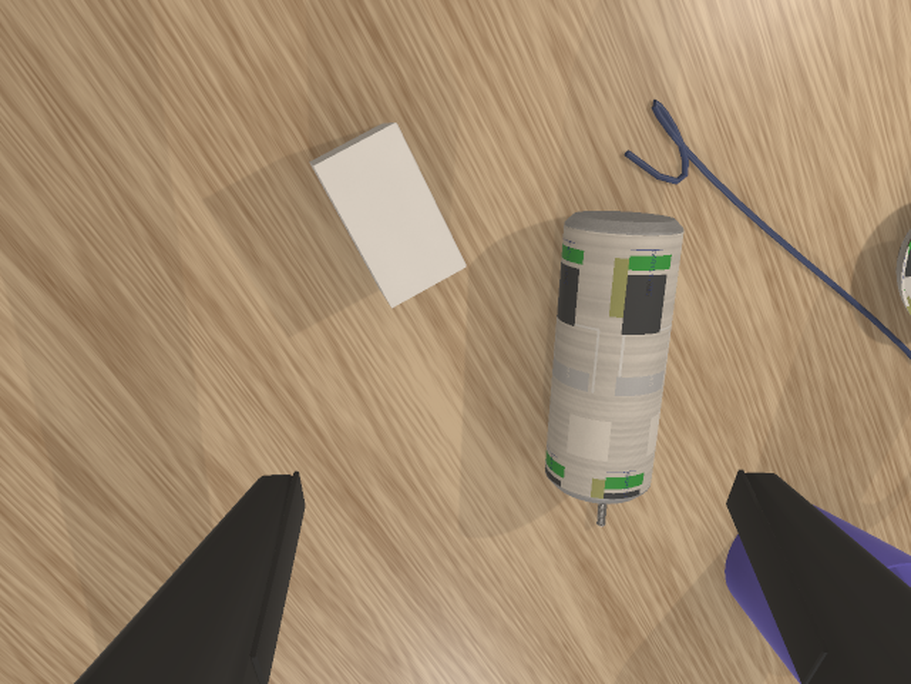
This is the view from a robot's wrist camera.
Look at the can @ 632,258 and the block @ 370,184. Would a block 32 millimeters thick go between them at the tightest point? Yes
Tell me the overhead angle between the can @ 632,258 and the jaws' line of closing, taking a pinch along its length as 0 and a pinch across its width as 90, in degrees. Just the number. 88
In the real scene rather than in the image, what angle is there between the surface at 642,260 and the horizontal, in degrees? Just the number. 7
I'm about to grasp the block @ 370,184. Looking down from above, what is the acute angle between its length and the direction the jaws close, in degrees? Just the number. 64
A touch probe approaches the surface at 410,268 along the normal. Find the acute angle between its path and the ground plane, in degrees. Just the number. 90
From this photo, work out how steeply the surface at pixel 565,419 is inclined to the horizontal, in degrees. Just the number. 69
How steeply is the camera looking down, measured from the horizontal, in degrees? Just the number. 68
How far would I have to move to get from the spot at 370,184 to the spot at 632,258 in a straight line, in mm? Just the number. 113
